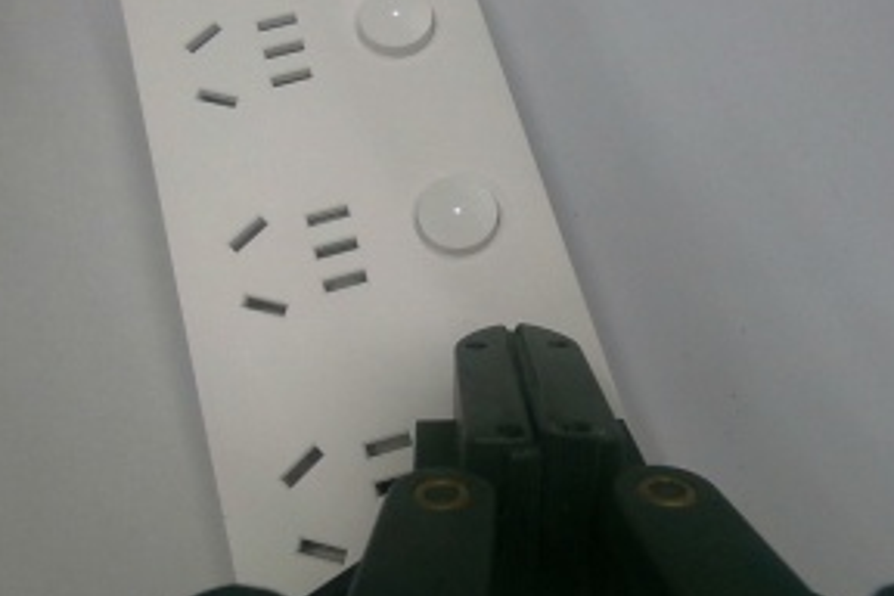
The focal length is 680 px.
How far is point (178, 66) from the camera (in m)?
0.129
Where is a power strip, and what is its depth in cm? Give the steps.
Position in the image: (367, 243)
Edges: (181, 289), (552, 213)
Size in pixels = √((552 − 181)² + (289 − 213)²) = 379 px
True size ≈ 6.7 cm
Depth = focal length × true size / size in pixels = 680 × 6.7 / 379 = 12.0 cm
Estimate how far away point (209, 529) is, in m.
0.137
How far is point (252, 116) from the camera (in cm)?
12.6
